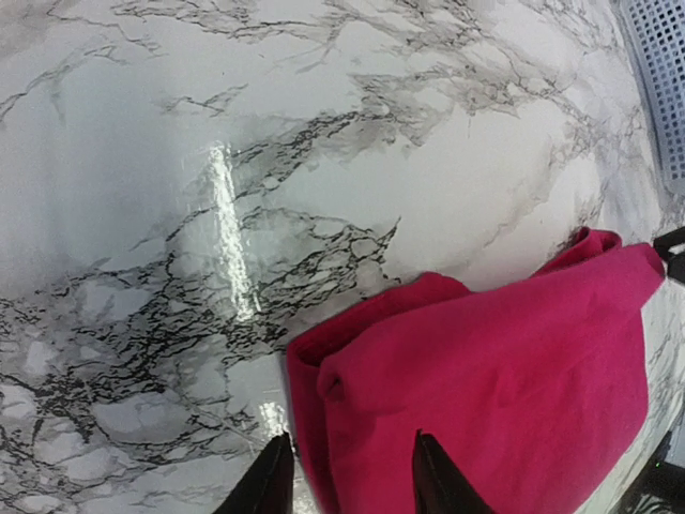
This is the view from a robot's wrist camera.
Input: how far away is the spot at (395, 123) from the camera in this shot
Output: Approx. 16.2 cm
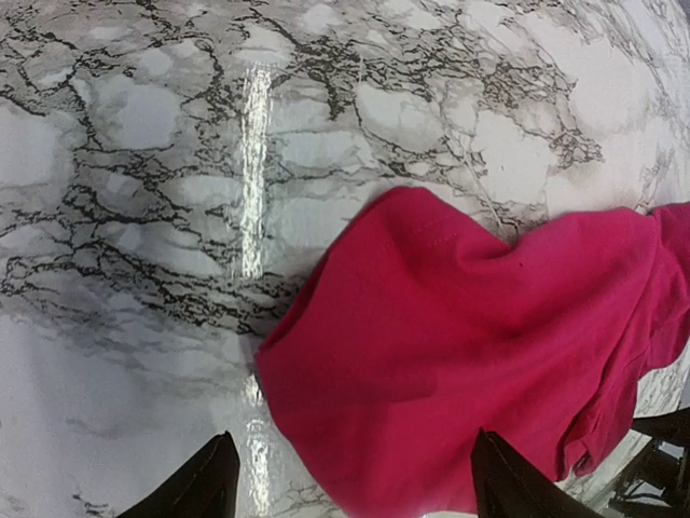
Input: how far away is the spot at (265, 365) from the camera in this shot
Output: Approx. 12.0 cm
